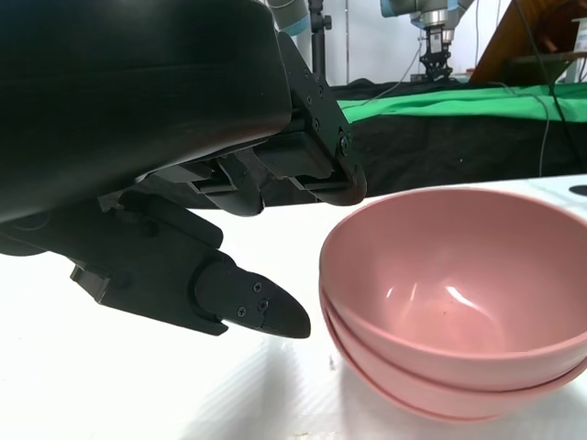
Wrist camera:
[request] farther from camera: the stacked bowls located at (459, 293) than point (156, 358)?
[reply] no
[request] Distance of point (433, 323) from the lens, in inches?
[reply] The camera is 7.5 in from point (433, 323).
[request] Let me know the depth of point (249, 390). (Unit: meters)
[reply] About 0.208 m.
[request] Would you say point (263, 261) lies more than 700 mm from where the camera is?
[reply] no
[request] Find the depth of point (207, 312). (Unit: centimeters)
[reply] Depth: 10.6 cm.
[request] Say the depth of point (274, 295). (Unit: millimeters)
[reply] 127 mm from the camera.
